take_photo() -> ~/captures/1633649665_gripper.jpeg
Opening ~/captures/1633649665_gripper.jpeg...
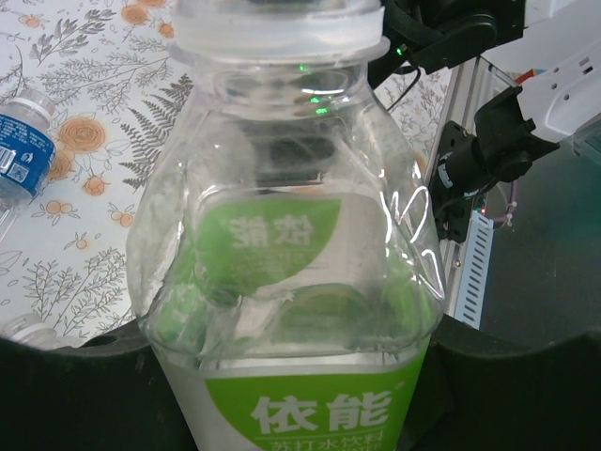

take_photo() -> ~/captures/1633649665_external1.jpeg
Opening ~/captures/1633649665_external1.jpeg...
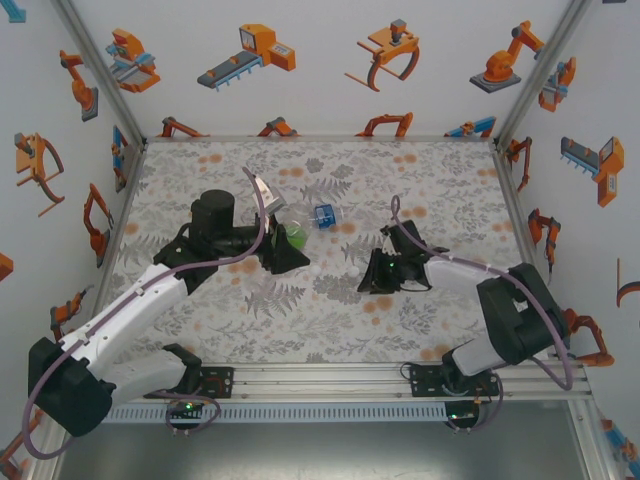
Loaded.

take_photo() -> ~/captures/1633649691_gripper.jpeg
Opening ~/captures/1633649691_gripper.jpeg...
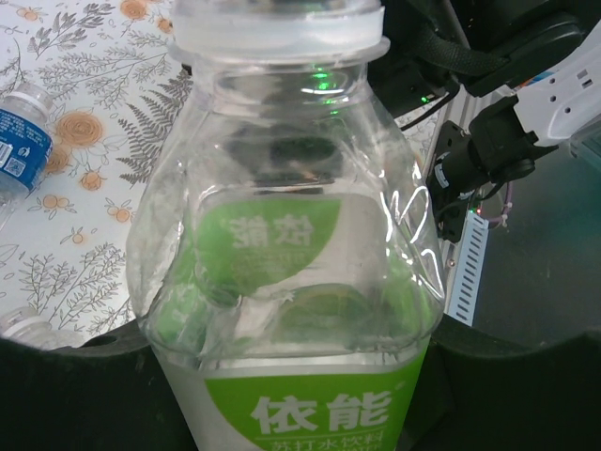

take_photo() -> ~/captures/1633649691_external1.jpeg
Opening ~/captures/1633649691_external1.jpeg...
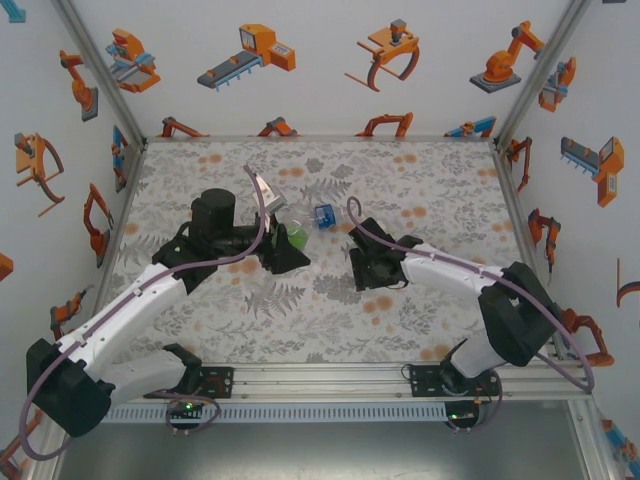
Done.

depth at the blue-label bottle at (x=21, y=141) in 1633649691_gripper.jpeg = 28.5 centimeters
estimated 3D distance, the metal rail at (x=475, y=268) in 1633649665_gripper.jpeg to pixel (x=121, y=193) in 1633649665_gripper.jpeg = 44.3 centimeters
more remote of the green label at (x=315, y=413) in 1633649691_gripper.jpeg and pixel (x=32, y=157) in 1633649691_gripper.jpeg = pixel (x=32, y=157) in 1633649691_gripper.jpeg
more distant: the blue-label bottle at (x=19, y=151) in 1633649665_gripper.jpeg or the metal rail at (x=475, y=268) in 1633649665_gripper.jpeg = the metal rail
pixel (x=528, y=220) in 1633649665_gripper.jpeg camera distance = 57.4 centimeters
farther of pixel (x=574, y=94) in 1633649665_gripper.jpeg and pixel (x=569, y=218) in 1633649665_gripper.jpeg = pixel (x=569, y=218) in 1633649665_gripper.jpeg
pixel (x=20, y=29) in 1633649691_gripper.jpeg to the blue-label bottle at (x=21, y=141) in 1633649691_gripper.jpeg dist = 17.1 centimeters
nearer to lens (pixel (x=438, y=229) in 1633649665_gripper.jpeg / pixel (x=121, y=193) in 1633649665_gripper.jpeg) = pixel (x=121, y=193) in 1633649665_gripper.jpeg
